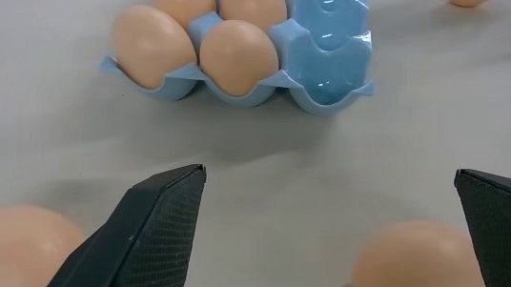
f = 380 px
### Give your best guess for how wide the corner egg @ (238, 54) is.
3.5 cm.

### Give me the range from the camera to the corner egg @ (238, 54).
18.1 cm.

